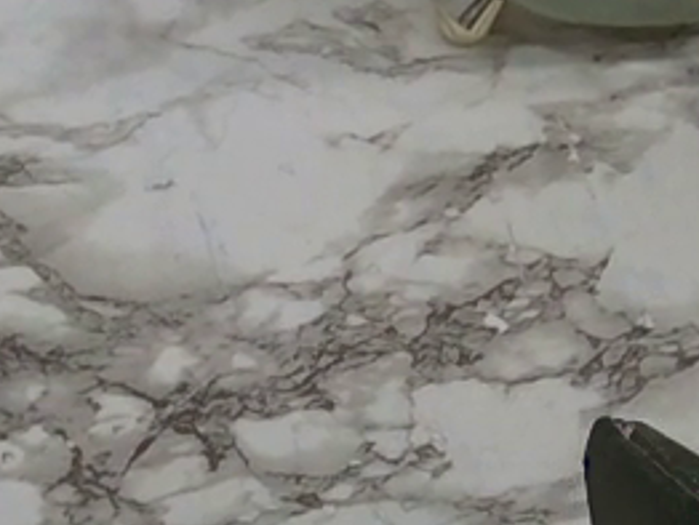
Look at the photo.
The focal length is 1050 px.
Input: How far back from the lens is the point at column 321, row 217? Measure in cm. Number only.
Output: 37.7
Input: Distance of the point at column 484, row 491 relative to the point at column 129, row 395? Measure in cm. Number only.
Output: 11.6
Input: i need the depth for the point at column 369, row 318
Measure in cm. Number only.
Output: 35.7
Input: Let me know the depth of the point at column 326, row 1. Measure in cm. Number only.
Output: 43.8
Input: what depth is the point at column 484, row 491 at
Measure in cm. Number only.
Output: 32.8
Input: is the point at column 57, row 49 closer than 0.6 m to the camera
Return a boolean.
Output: True
